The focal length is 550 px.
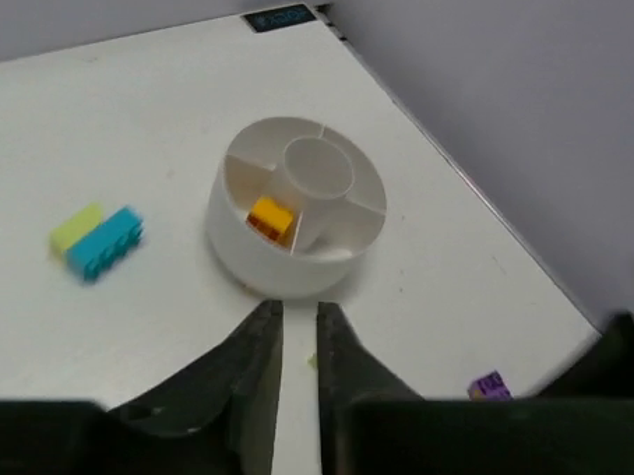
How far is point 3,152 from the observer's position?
1.567 feet

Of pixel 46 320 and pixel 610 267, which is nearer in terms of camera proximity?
pixel 46 320

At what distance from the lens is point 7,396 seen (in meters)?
0.384

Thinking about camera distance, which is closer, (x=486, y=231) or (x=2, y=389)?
(x=2, y=389)

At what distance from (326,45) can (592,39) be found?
31.7cm

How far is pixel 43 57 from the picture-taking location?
0.545 m

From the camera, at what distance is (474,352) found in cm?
55.0

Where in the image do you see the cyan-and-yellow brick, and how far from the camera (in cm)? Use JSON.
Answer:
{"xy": [97, 242], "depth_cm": 43.4}

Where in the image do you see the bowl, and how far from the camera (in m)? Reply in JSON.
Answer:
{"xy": [259, 264], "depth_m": 0.444}

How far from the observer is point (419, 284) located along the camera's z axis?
1.871 feet

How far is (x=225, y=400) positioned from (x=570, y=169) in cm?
64.8

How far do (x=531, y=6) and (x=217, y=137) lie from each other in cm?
37.1

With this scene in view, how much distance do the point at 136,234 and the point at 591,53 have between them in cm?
49.3

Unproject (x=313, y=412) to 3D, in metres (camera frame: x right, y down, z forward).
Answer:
(-0.003, 0.148, 0.458)

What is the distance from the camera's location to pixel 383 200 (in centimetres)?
48.3

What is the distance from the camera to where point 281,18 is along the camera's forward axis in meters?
0.714

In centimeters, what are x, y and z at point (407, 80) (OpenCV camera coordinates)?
(12.4, -21.6, 75.8)

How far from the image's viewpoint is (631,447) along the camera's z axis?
0.103ft

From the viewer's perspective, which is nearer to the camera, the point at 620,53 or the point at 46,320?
the point at 46,320
